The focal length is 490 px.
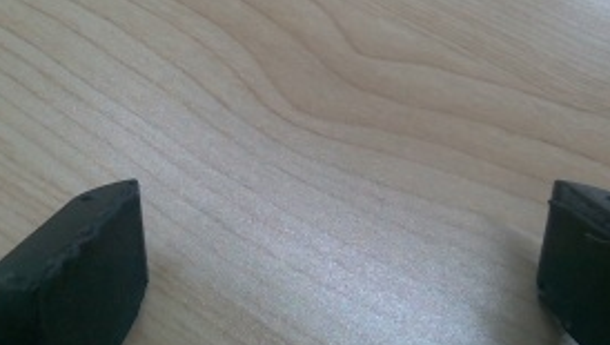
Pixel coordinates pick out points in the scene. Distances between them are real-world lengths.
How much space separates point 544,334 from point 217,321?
0.066 metres

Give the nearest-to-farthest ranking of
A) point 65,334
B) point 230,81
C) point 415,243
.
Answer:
point 65,334 < point 415,243 < point 230,81

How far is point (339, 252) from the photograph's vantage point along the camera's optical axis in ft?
0.343

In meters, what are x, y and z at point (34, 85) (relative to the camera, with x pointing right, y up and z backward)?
(-0.071, 0.023, -0.126)

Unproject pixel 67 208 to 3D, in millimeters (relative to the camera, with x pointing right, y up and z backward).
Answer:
(-38, -6, -77)

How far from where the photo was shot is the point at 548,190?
113mm

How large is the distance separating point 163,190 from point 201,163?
0.42 inches

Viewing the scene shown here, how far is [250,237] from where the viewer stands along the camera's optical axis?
0.106m

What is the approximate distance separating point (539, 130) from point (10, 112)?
13.3 centimetres

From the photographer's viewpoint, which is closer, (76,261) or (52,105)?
(76,261)

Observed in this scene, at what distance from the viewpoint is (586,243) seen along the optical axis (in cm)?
7.6

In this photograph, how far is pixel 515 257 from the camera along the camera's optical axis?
10.5cm

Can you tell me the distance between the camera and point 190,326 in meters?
0.096

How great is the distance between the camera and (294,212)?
10.9 centimetres

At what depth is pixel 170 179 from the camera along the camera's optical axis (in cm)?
11.3

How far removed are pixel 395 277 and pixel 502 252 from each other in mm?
24

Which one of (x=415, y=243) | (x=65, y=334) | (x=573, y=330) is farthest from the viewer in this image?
(x=415, y=243)

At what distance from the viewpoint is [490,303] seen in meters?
0.100

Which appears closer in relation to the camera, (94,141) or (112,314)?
(112,314)

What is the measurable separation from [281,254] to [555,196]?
5.4 centimetres

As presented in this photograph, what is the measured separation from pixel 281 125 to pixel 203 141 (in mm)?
19

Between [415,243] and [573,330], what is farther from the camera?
[415,243]

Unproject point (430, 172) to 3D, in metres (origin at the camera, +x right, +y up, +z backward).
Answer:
(0.030, 0.000, -0.114)
